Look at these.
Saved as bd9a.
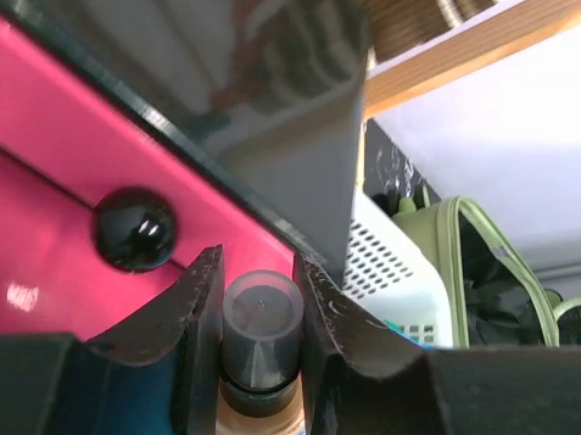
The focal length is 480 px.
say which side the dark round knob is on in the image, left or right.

left

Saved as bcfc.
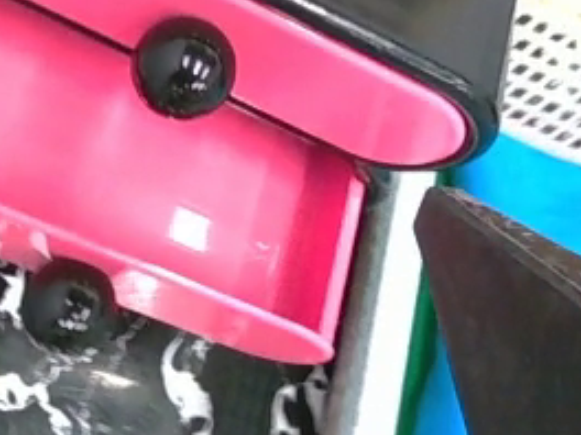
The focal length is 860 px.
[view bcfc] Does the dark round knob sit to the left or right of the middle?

left

